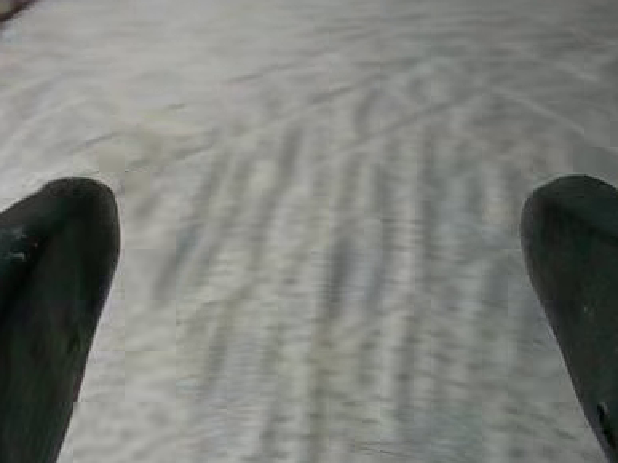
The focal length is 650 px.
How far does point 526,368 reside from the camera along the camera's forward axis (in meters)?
0.475

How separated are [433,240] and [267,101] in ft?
0.929

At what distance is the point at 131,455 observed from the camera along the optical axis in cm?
44.6

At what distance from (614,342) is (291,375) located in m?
0.414

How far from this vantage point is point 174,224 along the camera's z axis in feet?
1.986

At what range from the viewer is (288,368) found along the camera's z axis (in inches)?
19.16

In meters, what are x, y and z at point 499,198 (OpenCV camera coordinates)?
(0.173, -0.031, 0.600)

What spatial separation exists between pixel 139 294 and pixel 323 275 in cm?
15.5

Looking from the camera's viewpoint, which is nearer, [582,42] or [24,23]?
[582,42]

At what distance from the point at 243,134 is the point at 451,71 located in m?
0.261

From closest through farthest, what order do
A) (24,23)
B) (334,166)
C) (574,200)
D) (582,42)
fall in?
(574,200) < (334,166) < (582,42) < (24,23)

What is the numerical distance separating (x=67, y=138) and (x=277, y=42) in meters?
0.300

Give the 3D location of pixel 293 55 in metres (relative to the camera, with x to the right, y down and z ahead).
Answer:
(-0.021, -0.227, 0.819)

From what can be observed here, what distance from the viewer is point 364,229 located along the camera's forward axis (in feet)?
1.915

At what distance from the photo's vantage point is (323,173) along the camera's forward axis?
25.30 inches

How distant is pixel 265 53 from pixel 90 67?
0.237 metres

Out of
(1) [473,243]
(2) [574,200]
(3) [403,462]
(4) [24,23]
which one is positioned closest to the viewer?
(2) [574,200]

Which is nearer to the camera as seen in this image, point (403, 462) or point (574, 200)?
point (574, 200)

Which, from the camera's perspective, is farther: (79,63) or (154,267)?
(79,63)

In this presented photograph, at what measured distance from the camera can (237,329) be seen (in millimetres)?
513

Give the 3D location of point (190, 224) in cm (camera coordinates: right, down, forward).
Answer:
(-11.0, -0.7, 60.4)

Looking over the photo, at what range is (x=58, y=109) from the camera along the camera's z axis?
0.774 metres

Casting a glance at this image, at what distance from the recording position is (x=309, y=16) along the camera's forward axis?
893mm
